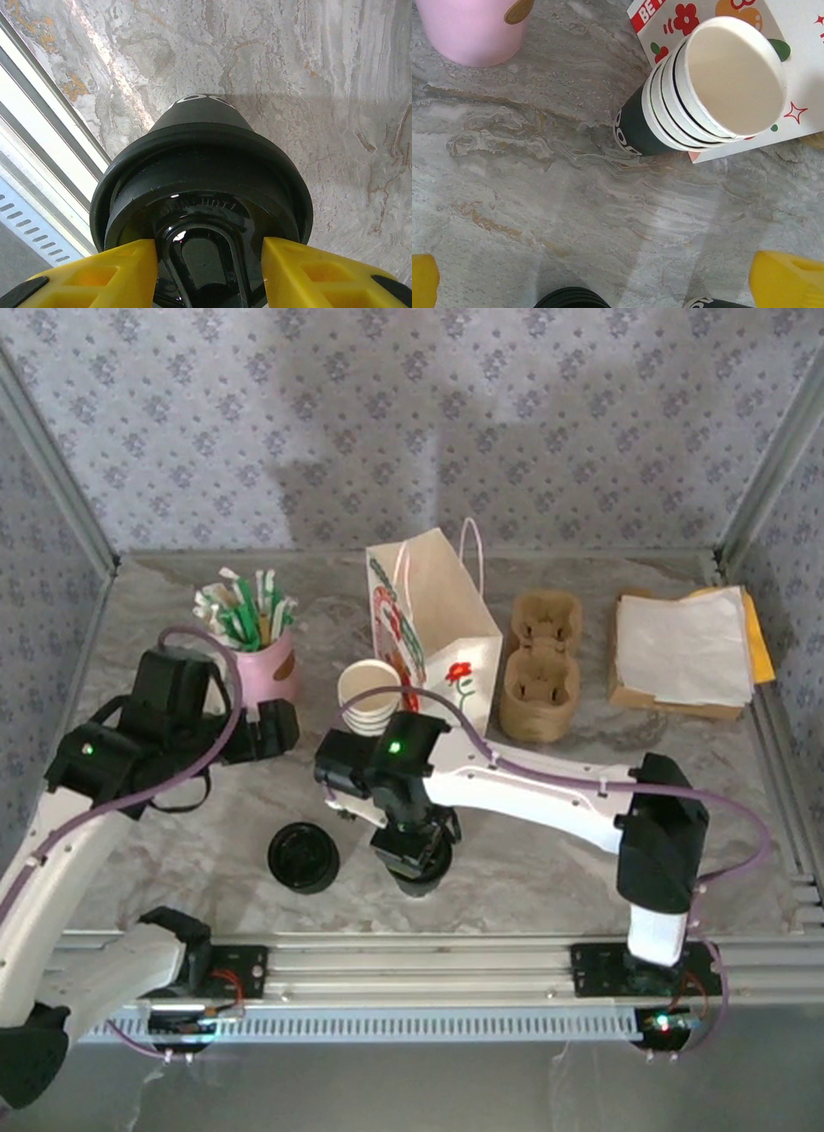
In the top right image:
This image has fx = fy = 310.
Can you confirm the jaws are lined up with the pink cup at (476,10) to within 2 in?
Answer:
no
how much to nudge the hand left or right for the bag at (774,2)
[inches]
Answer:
5.5 right
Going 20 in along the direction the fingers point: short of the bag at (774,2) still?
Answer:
no
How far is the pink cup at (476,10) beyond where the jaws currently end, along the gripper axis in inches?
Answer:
7.4
